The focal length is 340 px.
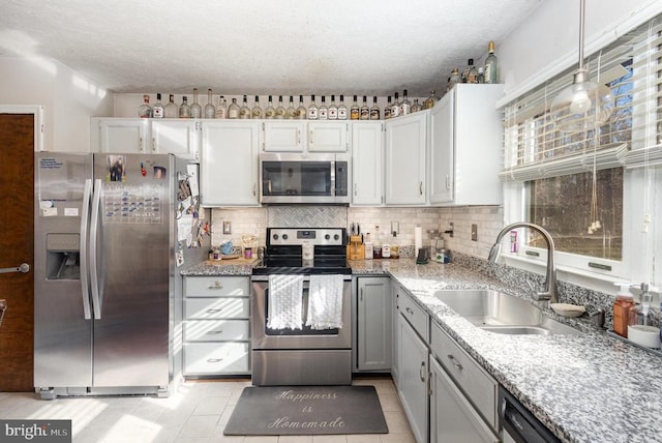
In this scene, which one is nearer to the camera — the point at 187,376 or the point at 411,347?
the point at 411,347

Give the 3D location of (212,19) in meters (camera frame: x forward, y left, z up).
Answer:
(2.01, 0.70, 1.20)

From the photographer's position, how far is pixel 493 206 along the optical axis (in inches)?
93.3

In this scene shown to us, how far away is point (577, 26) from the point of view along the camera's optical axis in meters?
1.58

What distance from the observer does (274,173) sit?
2.91 m

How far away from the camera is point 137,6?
1889mm

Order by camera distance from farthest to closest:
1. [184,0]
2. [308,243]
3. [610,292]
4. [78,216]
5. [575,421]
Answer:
[308,243], [78,216], [184,0], [610,292], [575,421]

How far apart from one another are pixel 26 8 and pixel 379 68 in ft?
7.35

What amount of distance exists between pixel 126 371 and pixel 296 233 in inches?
67.0

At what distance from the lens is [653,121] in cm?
121

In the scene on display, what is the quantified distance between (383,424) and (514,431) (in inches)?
56.9

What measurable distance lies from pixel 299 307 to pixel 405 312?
83 centimetres

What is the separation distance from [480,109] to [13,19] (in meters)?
2.93

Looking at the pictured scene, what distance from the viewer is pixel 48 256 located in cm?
240

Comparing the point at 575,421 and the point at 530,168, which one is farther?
the point at 530,168

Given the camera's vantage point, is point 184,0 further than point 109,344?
No

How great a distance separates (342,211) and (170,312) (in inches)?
67.6

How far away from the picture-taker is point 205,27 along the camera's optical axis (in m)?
2.10

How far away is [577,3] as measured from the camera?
1.59 m

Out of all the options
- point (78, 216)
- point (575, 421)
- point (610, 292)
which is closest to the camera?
point (575, 421)

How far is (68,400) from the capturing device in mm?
2453

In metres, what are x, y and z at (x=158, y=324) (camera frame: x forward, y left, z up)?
(2.45, 1.25, -0.75)

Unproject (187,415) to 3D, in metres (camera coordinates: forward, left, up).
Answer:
(2.28, 0.96, -1.31)
